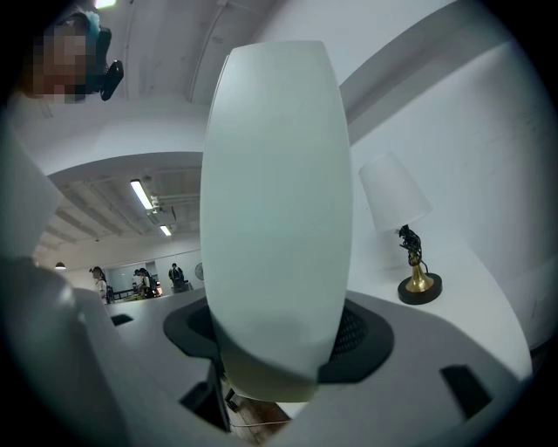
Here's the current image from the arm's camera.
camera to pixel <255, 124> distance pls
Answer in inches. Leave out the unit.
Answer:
2.1
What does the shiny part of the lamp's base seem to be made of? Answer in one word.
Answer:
Metal
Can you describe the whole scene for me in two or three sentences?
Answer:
A tall, smooth, pale object fills the middle of the view, with dark gripper parts on either side of its lower end. To the right, a table lamp with a dark figure on its stem stands on a white surface. Behind is a large white room with an arched opening, ceiling lights and some people or equipment in the distance.
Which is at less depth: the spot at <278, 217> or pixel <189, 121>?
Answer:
spot at <278, 217>
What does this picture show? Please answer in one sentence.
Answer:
It shows a wide-angle view from a gripper with a tall pale object in front of it, a table lamp on a white surface to the right, and a large white room in the background.
